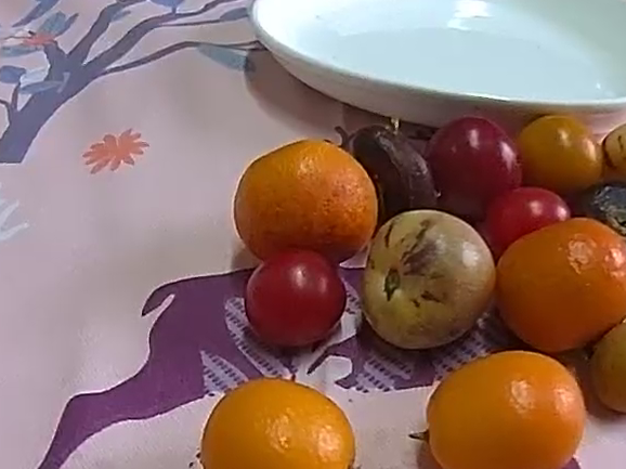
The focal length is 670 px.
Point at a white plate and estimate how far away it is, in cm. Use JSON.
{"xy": [400, 38], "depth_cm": 38.5}
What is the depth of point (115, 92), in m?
0.338
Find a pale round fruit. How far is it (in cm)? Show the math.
Location: (430, 268)
Edges: (428, 210), (428, 348)
Apparent span = 348 − 210 = 138 px
Real span ≈ 4.0 cm
Depth = focal length × real span ÷ apparent span = 670 × 4.0 ÷ 138 = 19.4 cm
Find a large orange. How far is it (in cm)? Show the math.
Location: (569, 282)
Edges: (543, 227), (589, 342)
Apparent span = √((589 − 543)² + (342 − 227)²) = 124 px
Real span ≈ 3.7 cm
Depth = focal length × real span ÷ apparent span = 670 × 3.7 ÷ 124 = 20.0 cm
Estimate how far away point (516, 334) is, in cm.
20.0
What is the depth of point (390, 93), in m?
0.271
